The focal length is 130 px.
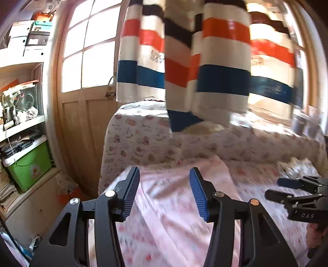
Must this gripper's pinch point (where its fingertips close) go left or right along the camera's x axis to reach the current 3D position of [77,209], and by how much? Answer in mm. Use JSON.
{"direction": "left", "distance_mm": 52}

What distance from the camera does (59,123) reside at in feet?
2.649

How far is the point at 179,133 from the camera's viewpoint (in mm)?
363

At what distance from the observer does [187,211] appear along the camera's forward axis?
22.8cm

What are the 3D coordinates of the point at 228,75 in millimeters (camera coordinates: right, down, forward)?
(146, -141, 233)

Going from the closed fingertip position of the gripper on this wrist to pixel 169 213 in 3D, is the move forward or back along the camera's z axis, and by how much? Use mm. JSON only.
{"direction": "forward", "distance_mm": 96}

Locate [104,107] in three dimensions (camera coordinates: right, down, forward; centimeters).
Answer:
(-34.7, -18.2, 67.3)

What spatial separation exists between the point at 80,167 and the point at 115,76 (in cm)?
82.5

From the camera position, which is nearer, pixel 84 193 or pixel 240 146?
pixel 240 146

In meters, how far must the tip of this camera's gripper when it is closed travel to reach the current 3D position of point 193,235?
0.154

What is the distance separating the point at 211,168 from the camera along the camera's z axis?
35.4 cm

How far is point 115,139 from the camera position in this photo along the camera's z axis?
19.71 inches

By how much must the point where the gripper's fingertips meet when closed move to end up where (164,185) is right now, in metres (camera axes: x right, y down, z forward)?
(0.004, 0.094, 0.196)

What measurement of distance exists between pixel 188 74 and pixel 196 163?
0.920 ft

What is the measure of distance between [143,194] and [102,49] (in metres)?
0.773

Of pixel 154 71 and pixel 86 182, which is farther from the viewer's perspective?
pixel 86 182

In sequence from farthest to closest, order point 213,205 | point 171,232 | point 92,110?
point 92,110 > point 171,232 > point 213,205

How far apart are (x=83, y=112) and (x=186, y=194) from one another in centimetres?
79.4

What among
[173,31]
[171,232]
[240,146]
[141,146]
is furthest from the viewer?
[141,146]

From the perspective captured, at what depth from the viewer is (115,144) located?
0.509 meters

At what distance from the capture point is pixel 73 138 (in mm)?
828

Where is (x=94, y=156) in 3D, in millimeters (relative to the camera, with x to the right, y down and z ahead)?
(-502, 136, 828)

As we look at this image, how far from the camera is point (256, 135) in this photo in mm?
368

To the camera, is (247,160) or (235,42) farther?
(247,160)

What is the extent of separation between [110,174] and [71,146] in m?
0.635

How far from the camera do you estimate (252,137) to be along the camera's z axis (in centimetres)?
37.6

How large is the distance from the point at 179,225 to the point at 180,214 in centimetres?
2.8
